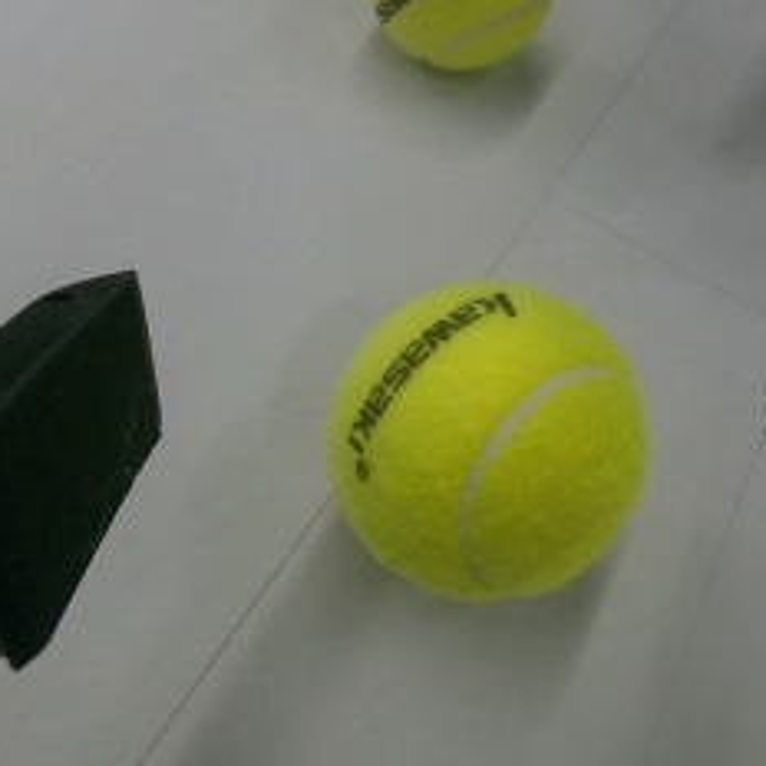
Determine the physical width of the tennis ball at (490, 437). Measure in centimeters. No need to be exact.
Answer: 6 cm
